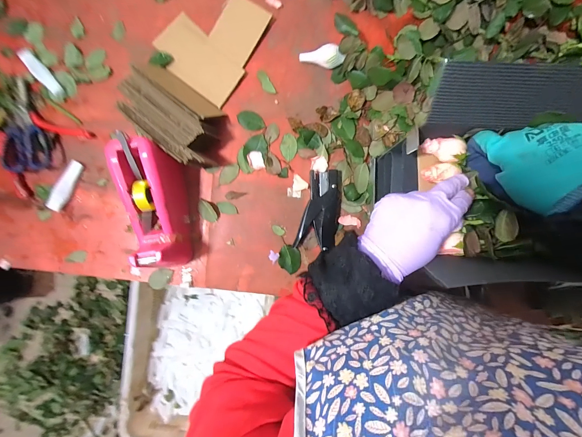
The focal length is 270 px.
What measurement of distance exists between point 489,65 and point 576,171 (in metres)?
0.132

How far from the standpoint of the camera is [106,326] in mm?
1287

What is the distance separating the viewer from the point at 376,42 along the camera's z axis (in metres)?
0.492

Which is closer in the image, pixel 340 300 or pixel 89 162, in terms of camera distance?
pixel 340 300

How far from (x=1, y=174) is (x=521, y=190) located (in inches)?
30.36

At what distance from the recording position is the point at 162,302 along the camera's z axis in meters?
1.085

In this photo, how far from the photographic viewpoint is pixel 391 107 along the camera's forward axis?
1.594 feet

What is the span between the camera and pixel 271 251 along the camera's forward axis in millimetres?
496

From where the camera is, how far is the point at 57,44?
1.556 feet

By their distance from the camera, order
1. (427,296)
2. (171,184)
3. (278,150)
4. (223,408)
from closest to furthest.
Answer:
(223,408)
(427,296)
(171,184)
(278,150)

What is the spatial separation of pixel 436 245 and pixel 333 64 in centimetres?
36.1

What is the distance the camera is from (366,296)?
0.272m

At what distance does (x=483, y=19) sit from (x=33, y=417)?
205.2cm

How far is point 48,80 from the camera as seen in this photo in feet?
1.539

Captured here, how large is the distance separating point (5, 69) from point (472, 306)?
786mm

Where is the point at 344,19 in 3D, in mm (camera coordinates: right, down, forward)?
(87, -326, 452)

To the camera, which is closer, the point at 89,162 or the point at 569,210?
the point at 569,210

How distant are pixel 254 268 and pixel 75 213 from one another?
33.4cm

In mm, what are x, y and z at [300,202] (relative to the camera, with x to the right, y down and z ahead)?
(16, -29, 498)

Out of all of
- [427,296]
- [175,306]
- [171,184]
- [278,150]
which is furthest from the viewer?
[175,306]

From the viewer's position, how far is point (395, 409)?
175 millimetres

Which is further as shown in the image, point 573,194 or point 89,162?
point 89,162

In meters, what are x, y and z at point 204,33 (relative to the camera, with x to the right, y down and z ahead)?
(-0.151, -0.324, 0.482)
